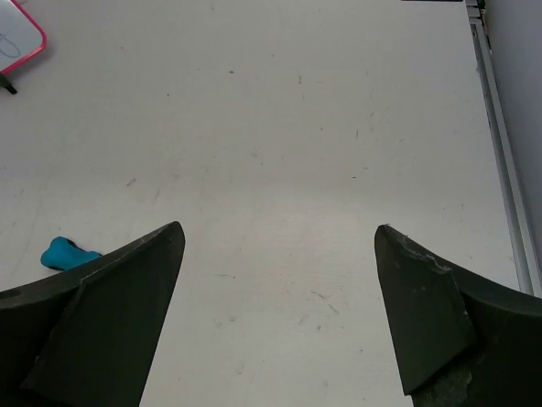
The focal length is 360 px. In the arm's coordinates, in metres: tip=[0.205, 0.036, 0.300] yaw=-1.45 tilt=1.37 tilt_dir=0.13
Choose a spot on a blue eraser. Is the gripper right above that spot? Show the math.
Blue eraser: at (64, 255)
Going straight down, the gripper lands at: (304, 324)
Gap right in the picture ~ -0.293 m
Gap up in the picture ~ 0.077 m
Picture right, in the arm's axes = (cos(yaw), sin(yaw)) = (cos(-1.45), sin(-1.45)) = (0.121, -0.993)
Picture up, in the arm's axes = (-sin(yaw), cos(yaw)) = (0.993, 0.121)
Move = gap right * picture right + gap up * picture up = -0.293 * (0.121, -0.993) + 0.077 * (0.993, 0.121) = (0.041, 0.300) m
Goal = tip + move = (0.205, 0.036) + (0.041, 0.300) = (0.246, 0.336) m
Length of the move = sqrt(0.041**2 + 0.300**2) = 0.303 m
Lined up (within 0.02 m)? 0.303 >= 0.02, so no
